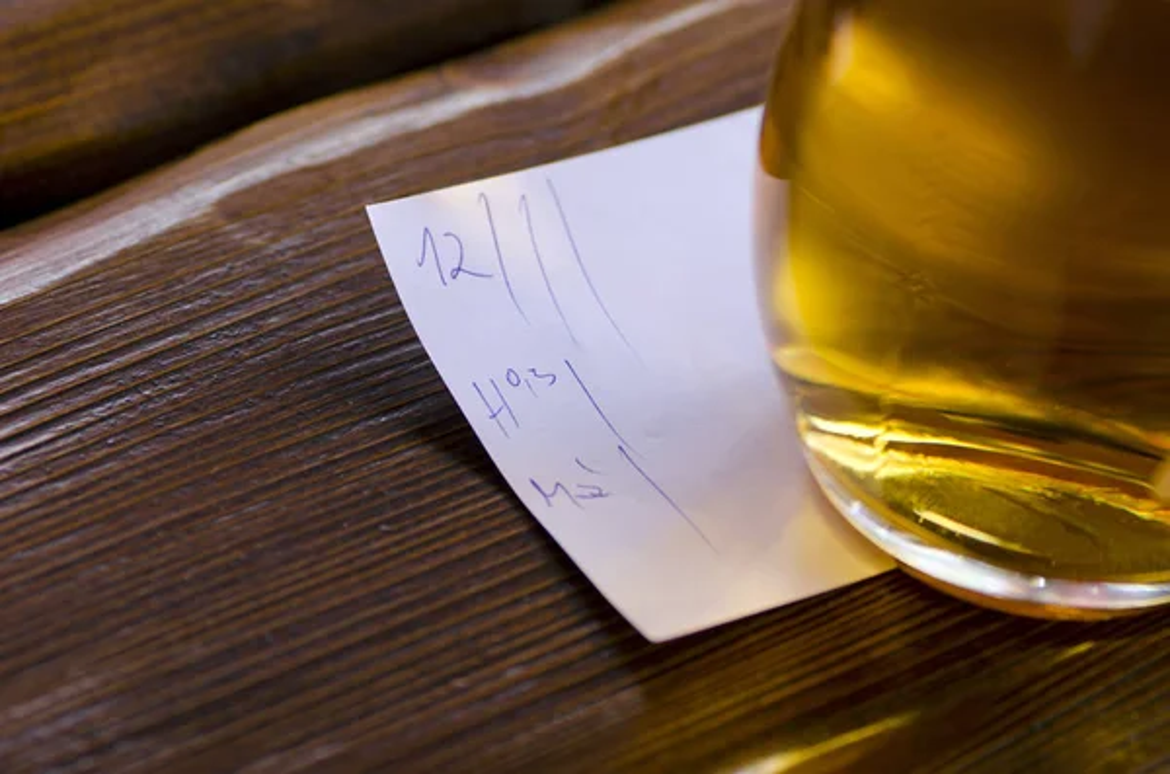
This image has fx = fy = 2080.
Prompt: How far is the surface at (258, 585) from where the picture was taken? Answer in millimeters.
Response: 298 mm.

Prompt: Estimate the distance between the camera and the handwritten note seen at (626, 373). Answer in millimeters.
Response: 333 mm.

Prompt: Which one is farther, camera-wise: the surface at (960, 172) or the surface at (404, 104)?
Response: The surface at (404, 104).

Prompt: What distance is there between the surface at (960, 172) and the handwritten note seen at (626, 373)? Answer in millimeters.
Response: 80 mm.

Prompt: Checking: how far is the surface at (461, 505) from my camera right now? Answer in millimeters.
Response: 311 mm.

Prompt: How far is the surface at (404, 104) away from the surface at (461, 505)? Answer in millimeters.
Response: 109 mm.

